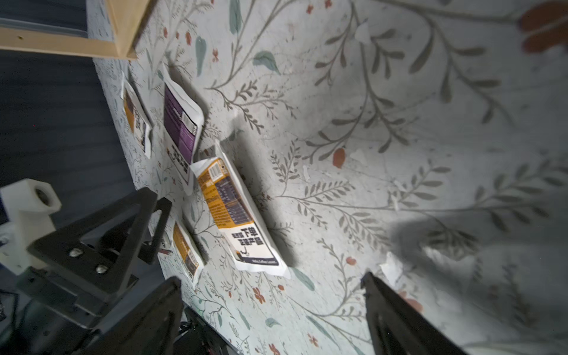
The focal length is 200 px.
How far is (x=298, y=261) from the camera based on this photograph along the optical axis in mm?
160

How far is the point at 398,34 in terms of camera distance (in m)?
0.083

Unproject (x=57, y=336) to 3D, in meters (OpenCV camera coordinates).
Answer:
(-0.188, 0.132, 0.172)

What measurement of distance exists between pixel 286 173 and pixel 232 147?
2.72 inches

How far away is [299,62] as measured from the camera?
118 millimetres

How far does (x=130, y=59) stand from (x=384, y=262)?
409 millimetres

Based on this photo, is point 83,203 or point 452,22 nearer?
point 452,22

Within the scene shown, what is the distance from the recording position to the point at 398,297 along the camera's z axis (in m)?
0.077

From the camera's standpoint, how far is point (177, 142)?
0.248 meters

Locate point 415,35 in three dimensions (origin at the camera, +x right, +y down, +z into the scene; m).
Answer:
(0.056, -0.051, 0.079)

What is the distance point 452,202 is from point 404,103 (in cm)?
4.4

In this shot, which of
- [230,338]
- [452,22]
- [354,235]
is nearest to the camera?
[452,22]

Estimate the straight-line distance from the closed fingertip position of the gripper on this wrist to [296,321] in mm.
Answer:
114

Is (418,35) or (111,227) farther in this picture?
(111,227)

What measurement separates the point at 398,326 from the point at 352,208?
0.055 metres

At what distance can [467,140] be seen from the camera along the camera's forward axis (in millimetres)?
76

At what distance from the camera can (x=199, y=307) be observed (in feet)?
1.335

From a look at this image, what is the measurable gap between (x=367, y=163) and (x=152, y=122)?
35.8 centimetres

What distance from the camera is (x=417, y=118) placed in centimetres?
8.5

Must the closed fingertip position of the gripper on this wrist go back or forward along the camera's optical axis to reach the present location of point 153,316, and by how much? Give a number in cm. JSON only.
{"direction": "back", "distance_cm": 2.2}

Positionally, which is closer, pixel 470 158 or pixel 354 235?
pixel 470 158

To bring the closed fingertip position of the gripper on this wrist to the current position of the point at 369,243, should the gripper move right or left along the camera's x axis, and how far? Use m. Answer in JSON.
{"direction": "right", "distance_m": 0.053}

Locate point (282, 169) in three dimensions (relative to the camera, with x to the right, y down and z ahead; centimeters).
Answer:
(0.5, -0.3, 14.8)

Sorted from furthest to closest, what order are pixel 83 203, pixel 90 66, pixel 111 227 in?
pixel 90 66
pixel 83 203
pixel 111 227

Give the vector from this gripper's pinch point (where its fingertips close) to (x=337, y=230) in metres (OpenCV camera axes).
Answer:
(0.039, -0.017, 0.032)

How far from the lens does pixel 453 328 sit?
93 mm
